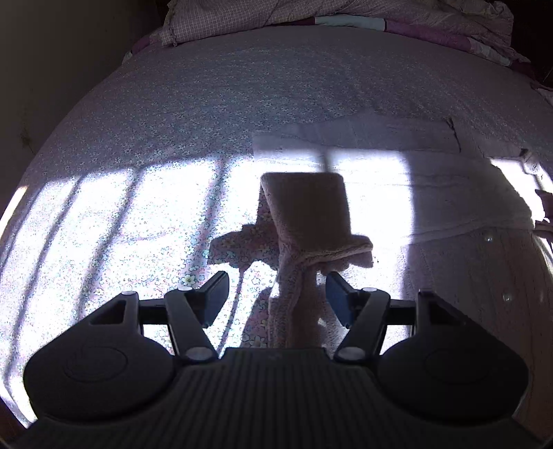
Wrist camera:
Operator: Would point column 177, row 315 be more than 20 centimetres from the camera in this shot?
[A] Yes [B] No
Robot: B
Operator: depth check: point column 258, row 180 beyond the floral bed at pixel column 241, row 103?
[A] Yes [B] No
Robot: B
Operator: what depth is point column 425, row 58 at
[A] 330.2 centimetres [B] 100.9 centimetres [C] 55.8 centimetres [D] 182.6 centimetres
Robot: C
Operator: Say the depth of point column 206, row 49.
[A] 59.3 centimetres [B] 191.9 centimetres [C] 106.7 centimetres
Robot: A
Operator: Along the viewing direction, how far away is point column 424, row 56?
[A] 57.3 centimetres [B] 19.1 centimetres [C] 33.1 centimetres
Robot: A
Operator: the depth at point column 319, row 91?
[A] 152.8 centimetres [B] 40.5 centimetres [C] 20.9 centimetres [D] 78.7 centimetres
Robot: B
